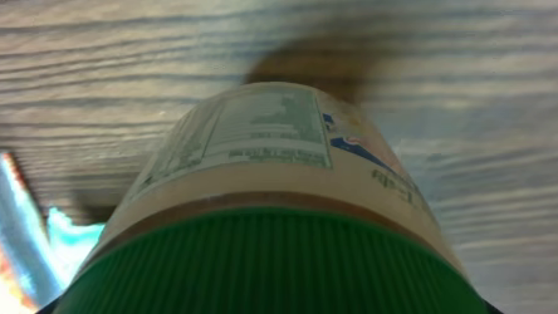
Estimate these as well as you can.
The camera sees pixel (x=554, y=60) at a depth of 13.7 centimetres.
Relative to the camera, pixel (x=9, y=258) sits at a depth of 17.5 centimetres.
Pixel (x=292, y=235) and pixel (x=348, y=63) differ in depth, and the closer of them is pixel (x=292, y=235).
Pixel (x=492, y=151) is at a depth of 15.1 centimetres.
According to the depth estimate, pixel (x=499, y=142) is 15.0 centimetres from the camera.
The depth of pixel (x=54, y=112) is 17.3 centimetres.
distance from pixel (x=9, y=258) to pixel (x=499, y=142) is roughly 20.4 centimetres
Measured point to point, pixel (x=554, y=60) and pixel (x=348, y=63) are 7.0 centimetres apart.
